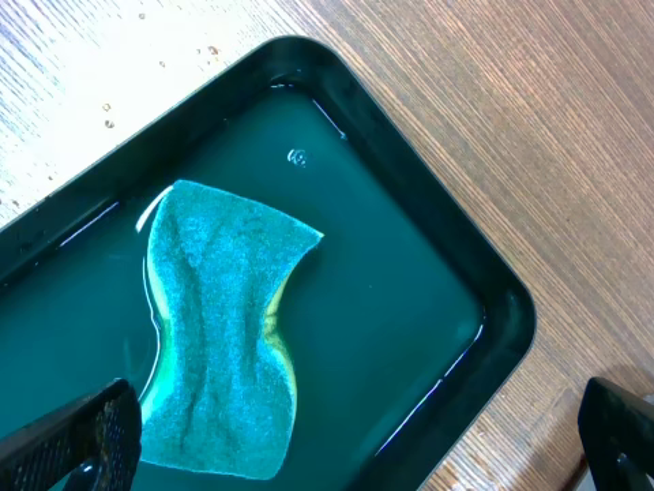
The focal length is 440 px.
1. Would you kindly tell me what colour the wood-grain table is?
Light brown
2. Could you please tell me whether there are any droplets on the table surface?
Yes, there are a few small droplets on the table near the upper left.
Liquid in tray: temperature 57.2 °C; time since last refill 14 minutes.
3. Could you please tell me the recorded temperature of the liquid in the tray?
The recorded temperature of the liquid in the tray is 57.2 °C.
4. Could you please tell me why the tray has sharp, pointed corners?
Actually, the tray's visible corners are rounded rather than sharp and pointed.
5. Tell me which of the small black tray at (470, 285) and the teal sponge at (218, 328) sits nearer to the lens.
the teal sponge
